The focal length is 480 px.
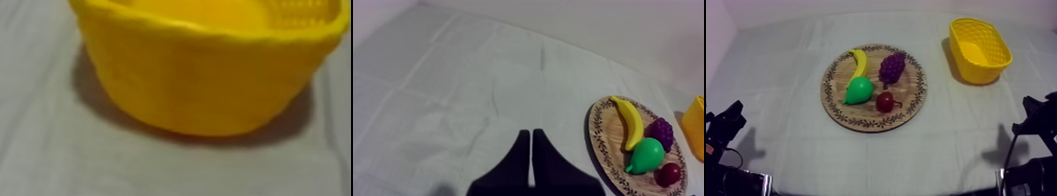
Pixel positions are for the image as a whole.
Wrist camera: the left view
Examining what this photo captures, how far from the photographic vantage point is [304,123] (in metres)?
0.360

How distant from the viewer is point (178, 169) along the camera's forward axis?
1.040 feet

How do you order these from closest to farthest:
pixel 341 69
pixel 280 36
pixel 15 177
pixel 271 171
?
pixel 280 36 < pixel 15 177 < pixel 271 171 < pixel 341 69

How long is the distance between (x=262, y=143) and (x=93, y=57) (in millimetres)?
133

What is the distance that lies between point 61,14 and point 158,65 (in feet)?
0.570

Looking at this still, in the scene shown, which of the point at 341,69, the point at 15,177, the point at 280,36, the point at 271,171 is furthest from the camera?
the point at 341,69

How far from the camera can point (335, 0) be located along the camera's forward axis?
12.51 inches

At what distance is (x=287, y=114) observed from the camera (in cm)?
36.3

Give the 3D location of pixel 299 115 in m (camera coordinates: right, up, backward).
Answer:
(0.096, -0.014, -0.365)

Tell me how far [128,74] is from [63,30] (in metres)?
0.129

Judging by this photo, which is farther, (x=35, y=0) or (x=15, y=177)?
(x=35, y=0)

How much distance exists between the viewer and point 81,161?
312mm

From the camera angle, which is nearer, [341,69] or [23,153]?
[23,153]

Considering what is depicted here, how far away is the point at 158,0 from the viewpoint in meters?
0.438

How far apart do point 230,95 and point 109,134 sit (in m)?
0.090

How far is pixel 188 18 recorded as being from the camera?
427 millimetres

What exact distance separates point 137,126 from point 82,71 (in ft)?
0.227

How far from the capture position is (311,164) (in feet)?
1.091

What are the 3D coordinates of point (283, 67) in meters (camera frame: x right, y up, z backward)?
(0.063, 0.018, -0.278)

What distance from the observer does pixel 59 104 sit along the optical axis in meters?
0.344

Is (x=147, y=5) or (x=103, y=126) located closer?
(x=103, y=126)

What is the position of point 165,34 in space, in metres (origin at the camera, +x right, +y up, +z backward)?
(-0.006, 0.034, -0.255)

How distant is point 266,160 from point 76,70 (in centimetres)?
16.0
